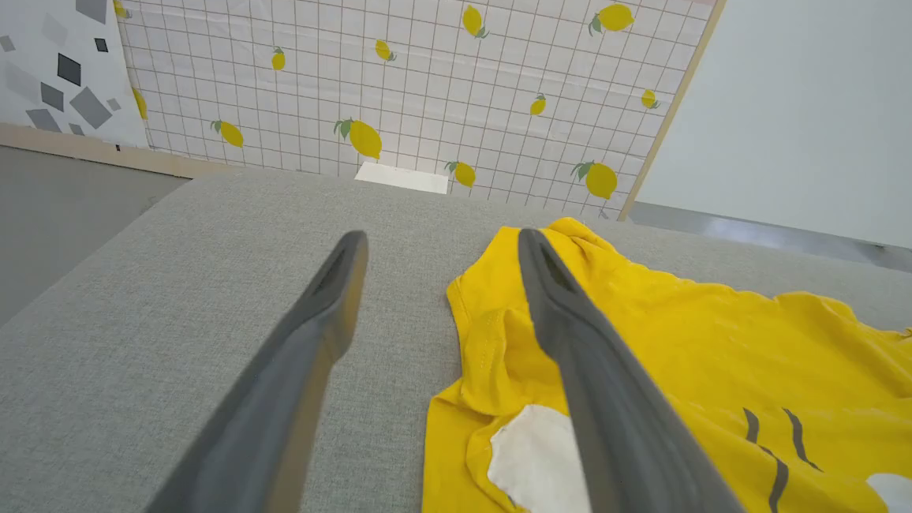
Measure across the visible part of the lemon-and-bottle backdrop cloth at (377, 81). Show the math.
Real size ≈ 125.2 cm
Edges: (132, 81), (681, 81)
Apparent size = 681 - 132 = 549 px
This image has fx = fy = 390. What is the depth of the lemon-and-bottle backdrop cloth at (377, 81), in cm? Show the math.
Distance = focal length * real size / apparent size = 390 * 125.2 / 549 = 88.9 cm
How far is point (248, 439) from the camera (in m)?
0.056
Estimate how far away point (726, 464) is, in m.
0.199
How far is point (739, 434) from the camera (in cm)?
21.9
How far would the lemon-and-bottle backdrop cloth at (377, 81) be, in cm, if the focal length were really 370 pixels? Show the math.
Distance = focal length * real size / apparent size = 370 * 125.2 / 549 = 84.4 cm
